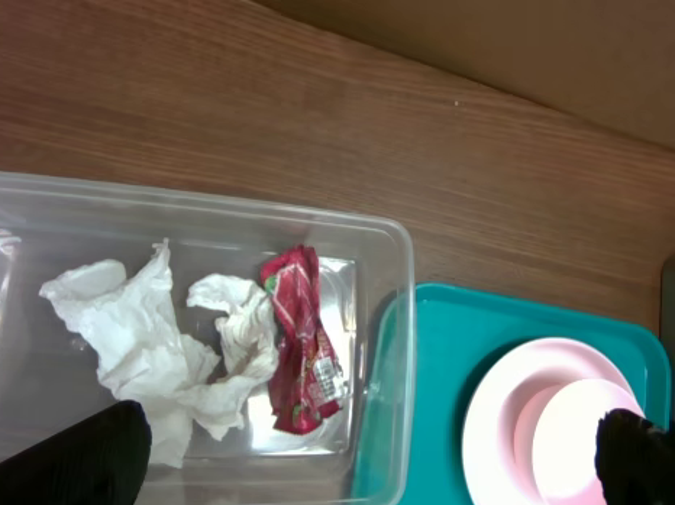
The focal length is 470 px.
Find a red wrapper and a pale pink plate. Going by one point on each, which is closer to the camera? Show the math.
Red wrapper: pixel (304, 388), depth ≈ 34.2 cm
Pale pink plate: pixel (549, 362), depth ≈ 42.9 cm
Depths: 34.2 < 42.9
Closer to the camera: red wrapper
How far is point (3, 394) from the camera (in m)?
0.325
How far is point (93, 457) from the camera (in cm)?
7.7
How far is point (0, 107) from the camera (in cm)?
35.4
